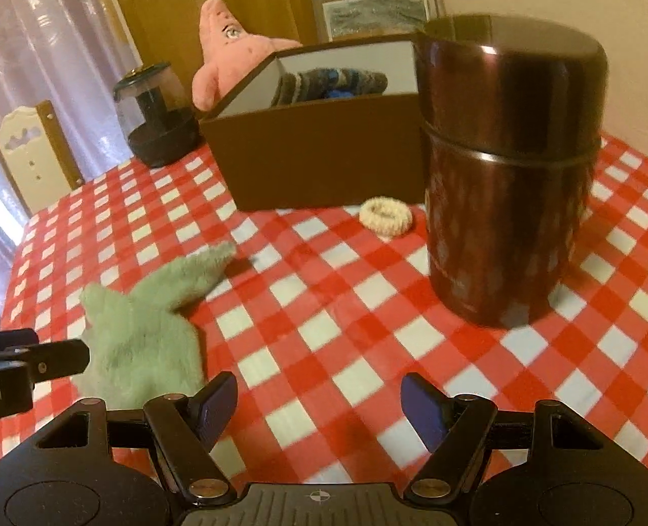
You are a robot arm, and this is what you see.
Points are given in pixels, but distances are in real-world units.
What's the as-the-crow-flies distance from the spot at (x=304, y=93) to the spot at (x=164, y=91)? 10.5 inches
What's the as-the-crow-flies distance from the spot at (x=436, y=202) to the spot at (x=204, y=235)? 10.9 inches
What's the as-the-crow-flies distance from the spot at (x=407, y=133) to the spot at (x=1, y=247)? 68.2 inches
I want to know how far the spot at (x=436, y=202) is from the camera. 8.8 inches
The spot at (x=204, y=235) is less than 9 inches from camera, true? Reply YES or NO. NO
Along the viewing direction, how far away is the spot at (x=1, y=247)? 47.8 inches
